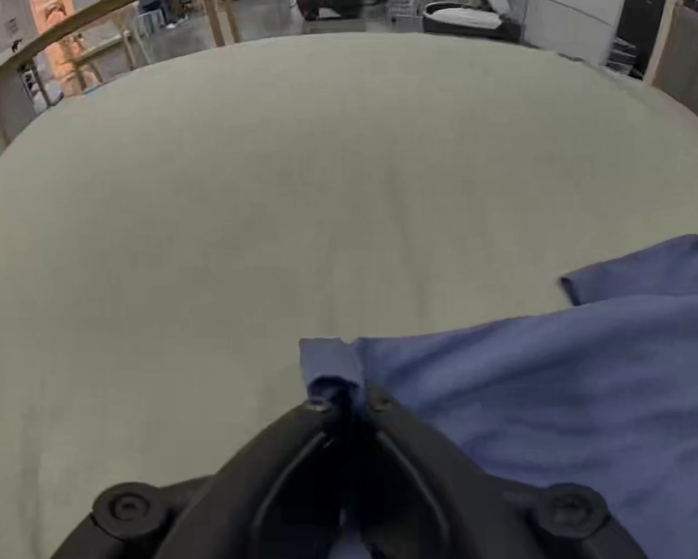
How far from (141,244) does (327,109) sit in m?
0.226

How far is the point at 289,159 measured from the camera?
0.789 ft

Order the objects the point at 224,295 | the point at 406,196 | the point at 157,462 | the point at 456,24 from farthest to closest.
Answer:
the point at 456,24
the point at 406,196
the point at 224,295
the point at 157,462

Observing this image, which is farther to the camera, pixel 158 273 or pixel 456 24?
pixel 456 24

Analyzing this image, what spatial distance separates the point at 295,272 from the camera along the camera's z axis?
0.177m

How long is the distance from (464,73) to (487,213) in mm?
318

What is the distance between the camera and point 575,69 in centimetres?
47.3

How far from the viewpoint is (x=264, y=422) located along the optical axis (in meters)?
0.131

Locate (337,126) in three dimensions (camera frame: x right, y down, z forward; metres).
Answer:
(-0.011, -0.146, 0.269)

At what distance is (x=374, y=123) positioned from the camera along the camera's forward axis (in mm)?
271

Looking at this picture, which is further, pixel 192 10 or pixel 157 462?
pixel 192 10

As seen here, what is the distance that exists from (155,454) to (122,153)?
1.077 feet

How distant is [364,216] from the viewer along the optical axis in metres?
0.200

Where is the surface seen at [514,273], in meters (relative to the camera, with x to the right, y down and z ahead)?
(0.102, -0.002, 0.172)

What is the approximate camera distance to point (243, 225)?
19.9 centimetres

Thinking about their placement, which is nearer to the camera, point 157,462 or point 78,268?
point 157,462

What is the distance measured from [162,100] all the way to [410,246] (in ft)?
1.459

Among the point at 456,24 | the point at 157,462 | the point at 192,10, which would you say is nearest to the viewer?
the point at 157,462

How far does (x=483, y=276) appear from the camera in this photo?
0.564 feet

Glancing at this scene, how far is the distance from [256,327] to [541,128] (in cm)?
35.5

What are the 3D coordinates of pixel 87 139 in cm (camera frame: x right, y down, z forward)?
(-40.0, -20.1, 31.8)

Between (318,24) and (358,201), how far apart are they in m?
3.415

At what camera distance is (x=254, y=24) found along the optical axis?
2.766 meters
